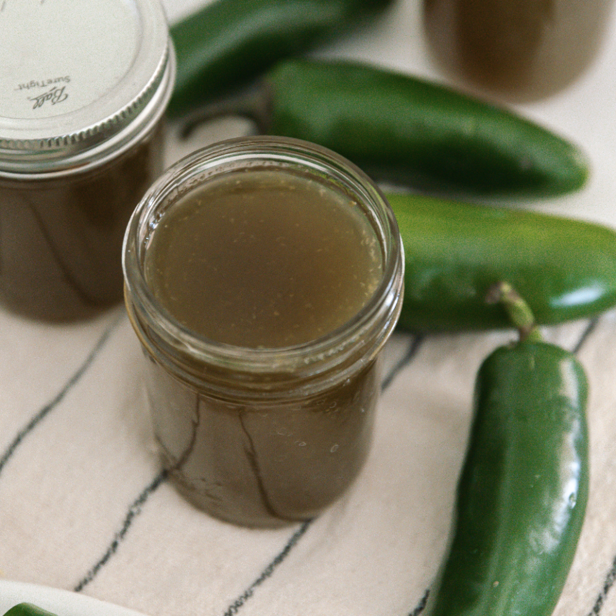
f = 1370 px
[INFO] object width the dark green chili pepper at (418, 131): 3.2 cm
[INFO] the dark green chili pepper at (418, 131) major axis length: 10.4 cm
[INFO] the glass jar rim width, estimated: 6.6 cm
